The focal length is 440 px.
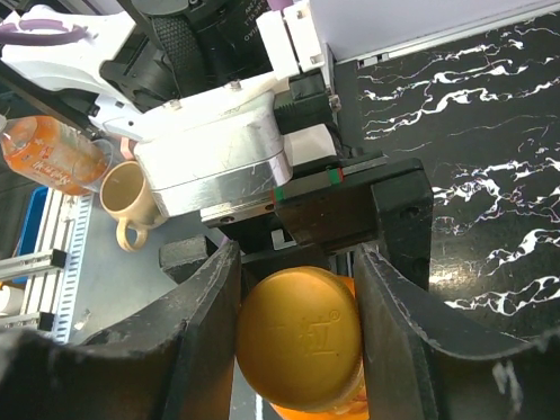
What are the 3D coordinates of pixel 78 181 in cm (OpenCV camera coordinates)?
(-34.1, -4.8, 76.4)

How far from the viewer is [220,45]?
19.2 centimetres

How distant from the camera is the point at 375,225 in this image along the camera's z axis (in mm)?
196

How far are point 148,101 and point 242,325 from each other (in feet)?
0.657

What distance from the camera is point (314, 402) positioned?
125mm

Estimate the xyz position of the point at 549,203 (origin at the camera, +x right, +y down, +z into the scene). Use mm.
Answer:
(314, -8, 494)

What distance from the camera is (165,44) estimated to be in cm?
18.9

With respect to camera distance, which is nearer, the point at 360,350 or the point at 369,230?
the point at 360,350

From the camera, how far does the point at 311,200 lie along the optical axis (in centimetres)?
17.4

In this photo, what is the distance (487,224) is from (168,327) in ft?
1.677

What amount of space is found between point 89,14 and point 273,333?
2.185ft

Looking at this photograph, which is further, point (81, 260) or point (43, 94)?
point (81, 260)

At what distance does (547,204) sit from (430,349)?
0.522m

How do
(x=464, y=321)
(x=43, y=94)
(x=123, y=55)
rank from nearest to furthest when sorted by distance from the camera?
1. (x=464, y=321)
2. (x=123, y=55)
3. (x=43, y=94)

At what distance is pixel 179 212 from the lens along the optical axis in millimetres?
131

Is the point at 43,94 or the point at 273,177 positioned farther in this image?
the point at 43,94

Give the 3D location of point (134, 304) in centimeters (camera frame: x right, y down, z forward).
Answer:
(-22.1, 14.4, 69.2)

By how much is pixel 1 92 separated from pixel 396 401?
2539mm

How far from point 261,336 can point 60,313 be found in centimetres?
73.3

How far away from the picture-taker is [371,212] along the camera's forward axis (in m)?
0.188

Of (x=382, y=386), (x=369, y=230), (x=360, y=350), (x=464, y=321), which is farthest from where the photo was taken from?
(x=369, y=230)

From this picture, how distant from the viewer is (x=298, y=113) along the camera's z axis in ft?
0.424

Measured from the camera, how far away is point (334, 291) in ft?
0.415
